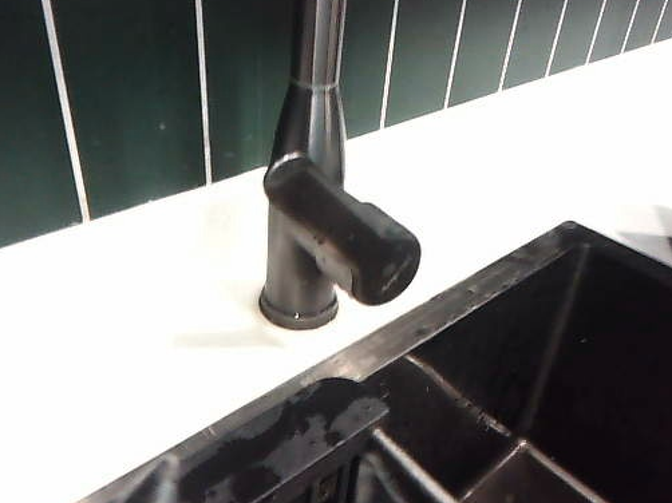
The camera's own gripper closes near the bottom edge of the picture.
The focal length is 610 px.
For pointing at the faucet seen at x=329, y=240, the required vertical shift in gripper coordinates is down.
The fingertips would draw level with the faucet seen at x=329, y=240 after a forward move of 156 mm.
